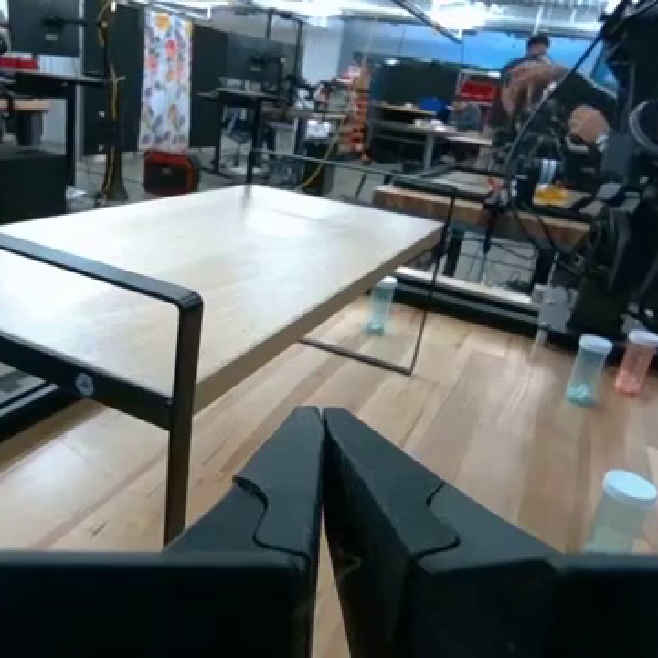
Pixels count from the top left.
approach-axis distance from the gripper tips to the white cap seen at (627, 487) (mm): 172
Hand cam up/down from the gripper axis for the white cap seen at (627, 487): down
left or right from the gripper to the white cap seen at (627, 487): right
